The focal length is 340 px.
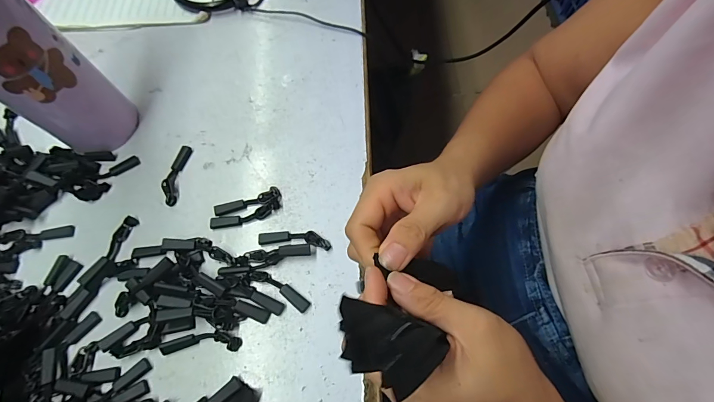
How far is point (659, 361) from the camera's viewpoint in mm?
168

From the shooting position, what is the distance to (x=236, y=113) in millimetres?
318

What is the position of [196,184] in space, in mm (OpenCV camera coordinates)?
(-137, -14, 290)

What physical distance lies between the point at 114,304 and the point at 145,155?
127 millimetres

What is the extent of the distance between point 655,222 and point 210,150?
32.1cm

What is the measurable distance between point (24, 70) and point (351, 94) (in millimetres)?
235

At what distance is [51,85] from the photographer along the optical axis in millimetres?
237

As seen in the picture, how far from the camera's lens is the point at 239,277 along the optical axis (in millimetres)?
253

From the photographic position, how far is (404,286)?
191 millimetres

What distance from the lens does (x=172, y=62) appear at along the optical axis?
341mm

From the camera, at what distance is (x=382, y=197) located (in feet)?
0.703

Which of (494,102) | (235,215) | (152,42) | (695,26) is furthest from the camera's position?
(152,42)

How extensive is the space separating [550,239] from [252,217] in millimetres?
223

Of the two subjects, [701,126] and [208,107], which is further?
[208,107]

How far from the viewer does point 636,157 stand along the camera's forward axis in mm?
194

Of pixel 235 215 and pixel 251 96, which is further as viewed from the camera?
pixel 251 96

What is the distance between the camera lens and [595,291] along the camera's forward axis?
0.663 feet

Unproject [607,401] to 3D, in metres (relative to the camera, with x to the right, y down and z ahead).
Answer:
(0.142, 0.114, 0.192)

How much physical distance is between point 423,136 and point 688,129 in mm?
1082

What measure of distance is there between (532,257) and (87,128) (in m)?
0.402

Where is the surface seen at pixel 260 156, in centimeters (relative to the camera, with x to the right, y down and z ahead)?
(-8.5, -3.9, 29.8)

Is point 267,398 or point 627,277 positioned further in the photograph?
point 267,398

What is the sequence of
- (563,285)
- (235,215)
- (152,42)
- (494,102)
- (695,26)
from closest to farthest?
(695,26) < (563,285) < (235,215) < (494,102) < (152,42)
